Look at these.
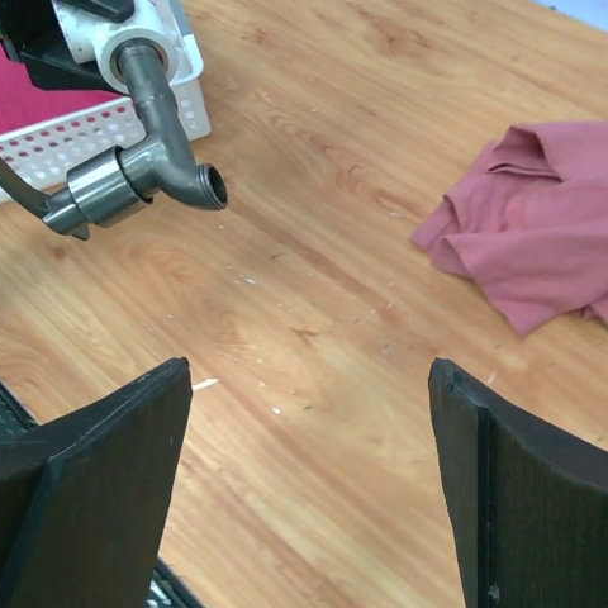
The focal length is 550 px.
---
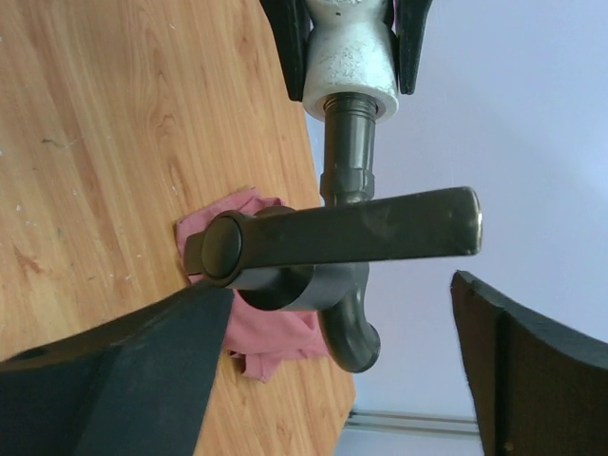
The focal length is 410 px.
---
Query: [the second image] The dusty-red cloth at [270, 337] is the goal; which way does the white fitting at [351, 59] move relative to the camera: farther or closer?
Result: farther
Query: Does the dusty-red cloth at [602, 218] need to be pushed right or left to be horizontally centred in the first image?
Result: left
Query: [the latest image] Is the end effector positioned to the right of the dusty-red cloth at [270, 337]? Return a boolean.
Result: true
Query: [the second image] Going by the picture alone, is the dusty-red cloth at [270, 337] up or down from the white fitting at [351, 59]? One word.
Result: down
